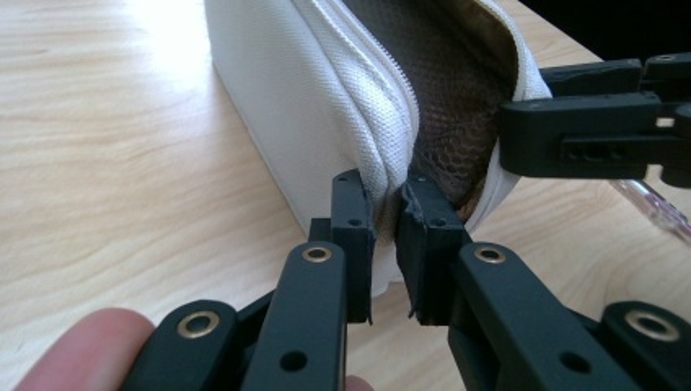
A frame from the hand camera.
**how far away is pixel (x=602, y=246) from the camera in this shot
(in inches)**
I'd estimate 8.6 in.

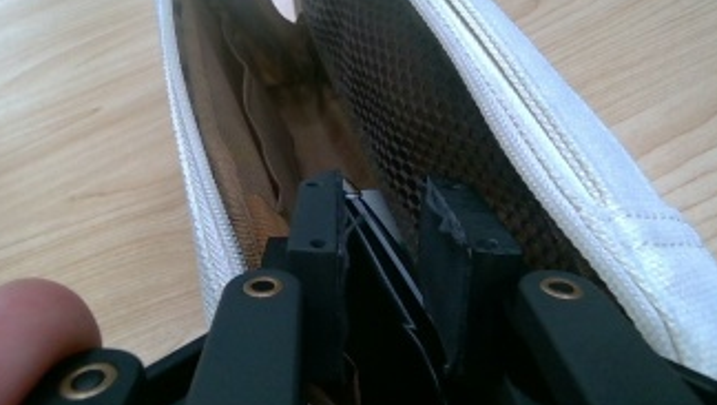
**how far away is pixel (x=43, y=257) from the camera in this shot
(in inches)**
I'd estimate 8.2 in.

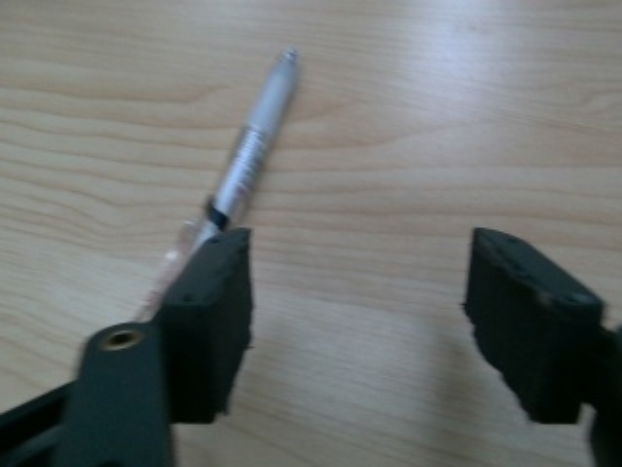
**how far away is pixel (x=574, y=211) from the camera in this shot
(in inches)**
I'd estimate 5.2 in.

